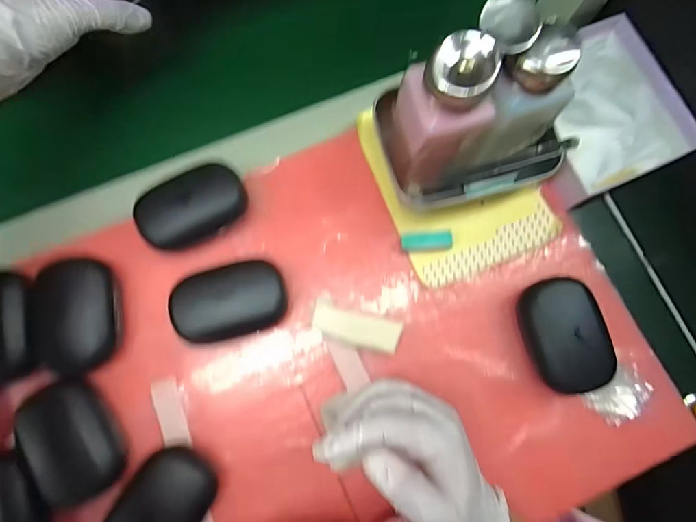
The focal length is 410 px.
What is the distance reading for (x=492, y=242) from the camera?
0.337 metres

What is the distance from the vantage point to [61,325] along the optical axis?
0.302 metres

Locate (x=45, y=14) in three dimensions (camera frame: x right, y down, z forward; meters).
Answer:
(-0.198, -0.162, 0.269)

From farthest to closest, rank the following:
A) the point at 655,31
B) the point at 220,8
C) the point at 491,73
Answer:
the point at 220,8, the point at 655,31, the point at 491,73

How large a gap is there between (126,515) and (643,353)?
0.398 m

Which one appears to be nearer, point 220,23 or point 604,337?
point 604,337

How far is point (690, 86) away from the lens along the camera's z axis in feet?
1.035

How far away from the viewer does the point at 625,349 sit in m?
0.323

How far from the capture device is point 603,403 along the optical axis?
0.314 meters

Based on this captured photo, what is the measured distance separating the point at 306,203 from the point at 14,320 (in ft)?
0.765

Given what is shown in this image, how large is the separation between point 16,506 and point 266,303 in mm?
213

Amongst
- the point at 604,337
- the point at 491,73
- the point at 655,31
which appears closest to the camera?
the point at 491,73

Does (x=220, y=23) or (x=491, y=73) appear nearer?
(x=491, y=73)

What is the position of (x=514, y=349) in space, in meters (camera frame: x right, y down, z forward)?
(0.132, 0.070, 0.325)

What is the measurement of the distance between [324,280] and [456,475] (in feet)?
0.548

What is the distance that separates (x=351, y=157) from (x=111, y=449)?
286 mm

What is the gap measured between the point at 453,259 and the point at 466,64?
0.155 metres

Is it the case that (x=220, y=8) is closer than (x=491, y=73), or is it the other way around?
(x=491, y=73)

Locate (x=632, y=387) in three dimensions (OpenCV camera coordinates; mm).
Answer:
(215, 95, 310)

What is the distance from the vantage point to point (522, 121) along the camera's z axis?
0.895 ft

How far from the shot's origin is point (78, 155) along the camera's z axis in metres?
0.388

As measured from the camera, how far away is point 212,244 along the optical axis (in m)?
0.336

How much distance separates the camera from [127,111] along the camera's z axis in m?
0.414
